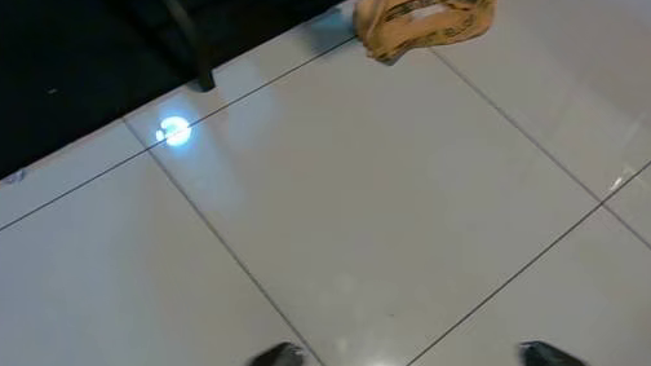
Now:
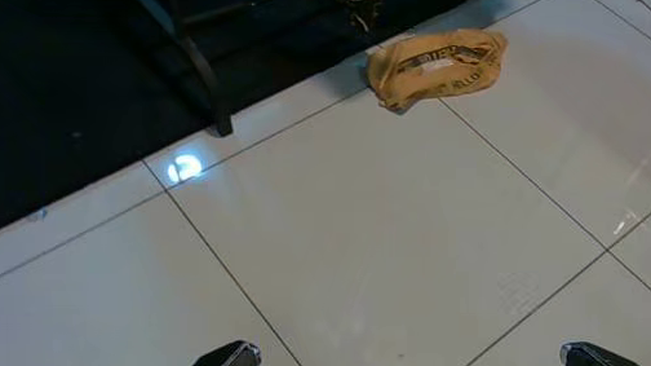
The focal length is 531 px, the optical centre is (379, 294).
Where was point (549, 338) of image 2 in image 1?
[538, 295]
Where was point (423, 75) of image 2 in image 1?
[412, 23]
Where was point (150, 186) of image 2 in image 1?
[131, 145]
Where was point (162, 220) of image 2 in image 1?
[145, 180]
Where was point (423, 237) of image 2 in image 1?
[413, 193]
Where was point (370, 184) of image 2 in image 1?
[358, 139]
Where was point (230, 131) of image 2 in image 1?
[212, 85]
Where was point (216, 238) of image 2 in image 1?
[202, 198]
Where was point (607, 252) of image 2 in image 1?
[602, 206]
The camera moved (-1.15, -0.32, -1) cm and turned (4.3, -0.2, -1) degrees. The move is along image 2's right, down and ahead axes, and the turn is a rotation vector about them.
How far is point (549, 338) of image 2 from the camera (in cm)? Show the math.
Match in image 1: (538, 295)
Lens distortion: small
Corrected for the turn = (538, 295) rotated by (-4.3, 0.2, 1) degrees = (540, 338)
Parallax in x = 540 - 549 = -9 px, too small to triangulate
Estimated depth ~ 87.6 cm
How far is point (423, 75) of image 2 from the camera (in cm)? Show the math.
Match in image 1: (412, 23)
Lens distortion: small
Corrected for the turn = (412, 23) rotated by (-4.3, 0.2, 1) degrees = (417, 72)
Parallax in x = 417 - 423 = -6 px, too small to triangulate
Estimated depth ~ 110.6 cm
